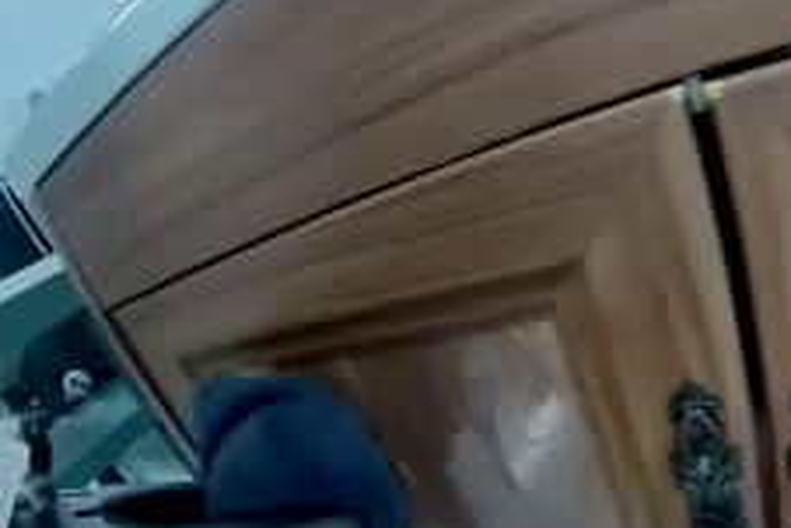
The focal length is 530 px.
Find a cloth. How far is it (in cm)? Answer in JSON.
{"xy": [299, 452], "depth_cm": 19.0}
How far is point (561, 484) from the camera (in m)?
0.192
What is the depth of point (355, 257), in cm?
16.5
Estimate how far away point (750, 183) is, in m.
0.110
